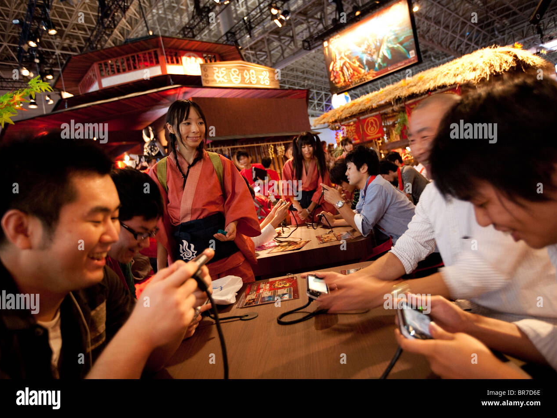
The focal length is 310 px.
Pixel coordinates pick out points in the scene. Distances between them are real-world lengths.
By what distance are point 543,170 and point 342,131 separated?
9452 millimetres

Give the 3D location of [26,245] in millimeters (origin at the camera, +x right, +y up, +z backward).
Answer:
(-598, -85, -732)

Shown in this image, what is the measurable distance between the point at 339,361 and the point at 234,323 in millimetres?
518

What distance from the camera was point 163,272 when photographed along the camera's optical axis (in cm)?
78

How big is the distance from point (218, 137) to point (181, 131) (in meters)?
5.21

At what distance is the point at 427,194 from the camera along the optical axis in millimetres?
1525

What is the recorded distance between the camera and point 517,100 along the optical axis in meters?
0.68

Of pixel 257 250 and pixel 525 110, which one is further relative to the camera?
pixel 257 250

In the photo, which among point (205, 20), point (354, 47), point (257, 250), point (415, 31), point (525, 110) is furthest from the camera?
point (205, 20)

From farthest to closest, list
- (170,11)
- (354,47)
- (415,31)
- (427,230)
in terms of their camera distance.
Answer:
(170,11)
(354,47)
(415,31)
(427,230)

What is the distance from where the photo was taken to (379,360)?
33.2 inches

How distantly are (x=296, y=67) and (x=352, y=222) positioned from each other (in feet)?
59.7

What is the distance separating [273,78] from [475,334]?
317 inches

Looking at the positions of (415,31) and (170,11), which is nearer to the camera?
(415,31)

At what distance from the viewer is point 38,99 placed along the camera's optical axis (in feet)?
49.2

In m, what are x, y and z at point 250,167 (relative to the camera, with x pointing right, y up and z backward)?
(-0.48, 0.72, -5.37)

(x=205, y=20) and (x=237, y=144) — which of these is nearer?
(x=237, y=144)

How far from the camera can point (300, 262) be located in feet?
7.72

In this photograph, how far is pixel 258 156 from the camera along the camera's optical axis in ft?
26.3

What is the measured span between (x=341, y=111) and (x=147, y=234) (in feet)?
24.7

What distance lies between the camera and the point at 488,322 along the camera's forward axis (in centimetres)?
86

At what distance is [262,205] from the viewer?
4.19m

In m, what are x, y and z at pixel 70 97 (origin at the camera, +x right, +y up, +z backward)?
(-5.27, 2.82, -7.83)
